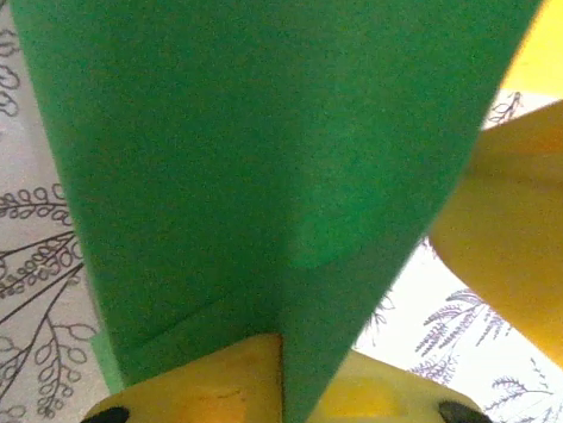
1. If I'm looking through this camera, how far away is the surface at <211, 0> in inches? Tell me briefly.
It's roughly 2.8 inches from the lens.
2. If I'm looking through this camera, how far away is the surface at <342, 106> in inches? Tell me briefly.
It's roughly 3.1 inches from the lens.
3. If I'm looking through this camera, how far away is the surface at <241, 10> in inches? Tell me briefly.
It's roughly 2.9 inches from the lens.
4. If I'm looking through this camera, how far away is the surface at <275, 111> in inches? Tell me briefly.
It's roughly 3.1 inches from the lens.
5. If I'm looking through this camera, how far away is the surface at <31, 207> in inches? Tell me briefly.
It's roughly 2.7 inches from the lens.
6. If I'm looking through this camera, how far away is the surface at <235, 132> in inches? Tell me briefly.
It's roughly 3.1 inches from the lens.
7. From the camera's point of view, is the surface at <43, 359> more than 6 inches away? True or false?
False.
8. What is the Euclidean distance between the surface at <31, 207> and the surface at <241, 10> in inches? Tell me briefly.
Close to 1.8 inches.
